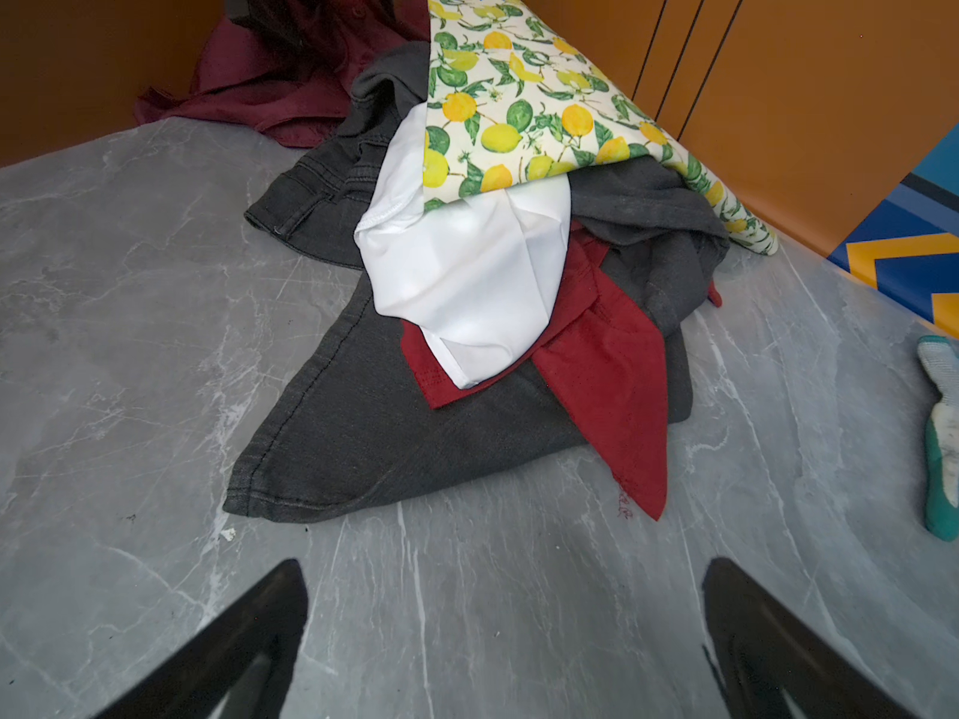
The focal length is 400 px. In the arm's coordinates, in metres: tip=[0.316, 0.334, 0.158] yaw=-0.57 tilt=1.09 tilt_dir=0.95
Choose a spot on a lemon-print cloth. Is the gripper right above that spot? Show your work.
Lemon-print cloth: at (527, 115)
Going straight down, the gripper lands at: (474, 619)
Gap right in the image ≈ 0.022 m
Gap up in the image ≈ 0.254 m
Image right, in the arm's axes = (cos(yaw), sin(yaw)) = (cos(-0.57), sin(-0.57)) = (0.842, -0.540)
Image up, in the arm's axes = (-sin(yaw), cos(yaw)) = (0.540, 0.842)
Move = gap right × image right + gap up × image up = 0.022 × (0.842, -0.540) + 0.254 × (0.540, 0.842) = (0.156, 0.202) m
Target = tip + move = (0.316, 0.334) + (0.156, 0.202) = (0.472, 0.536) m
Length of the move = √(0.156² + 0.202²) = 0.255 m
Lined up (within 0.02 m)? 0.255 ≥ 0.02, so no
